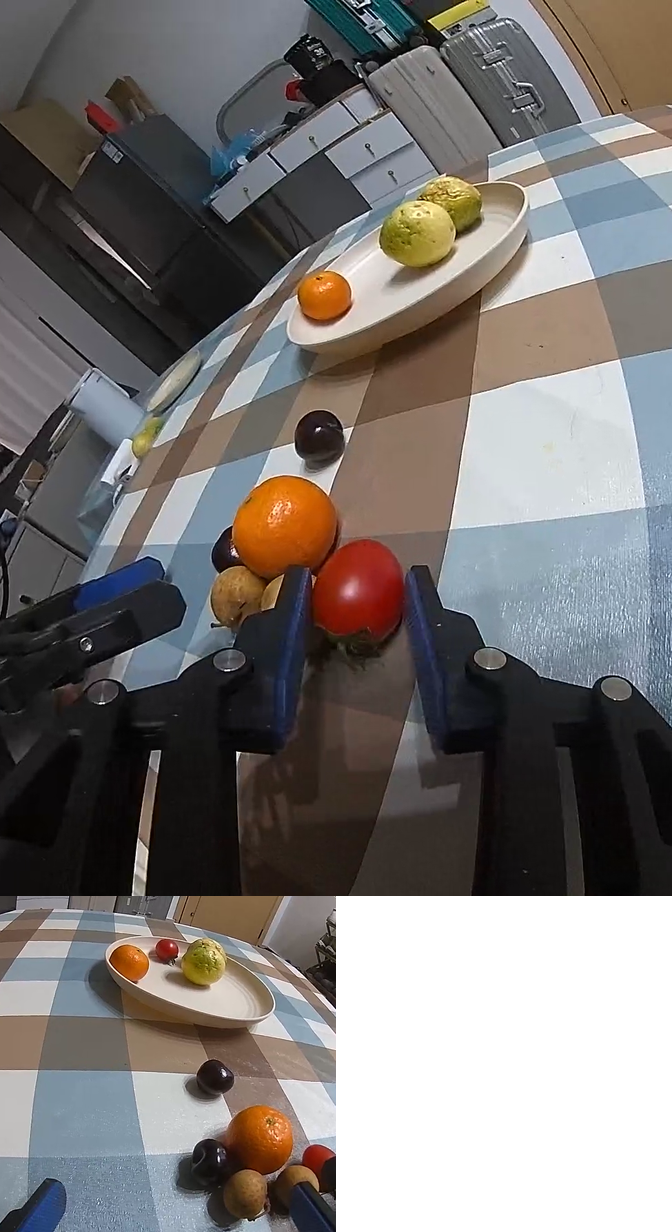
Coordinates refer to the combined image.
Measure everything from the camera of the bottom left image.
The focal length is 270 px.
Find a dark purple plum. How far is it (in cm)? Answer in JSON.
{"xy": [215, 1083], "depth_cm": 18.4}
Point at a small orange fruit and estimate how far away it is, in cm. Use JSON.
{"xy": [132, 961], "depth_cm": 23.6}
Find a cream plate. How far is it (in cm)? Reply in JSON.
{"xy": [228, 1005], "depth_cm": 28.8}
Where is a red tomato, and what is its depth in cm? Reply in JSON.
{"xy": [167, 948], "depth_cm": 30.5}
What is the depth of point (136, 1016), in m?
0.231
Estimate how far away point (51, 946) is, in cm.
28.7
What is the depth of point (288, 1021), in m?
0.326
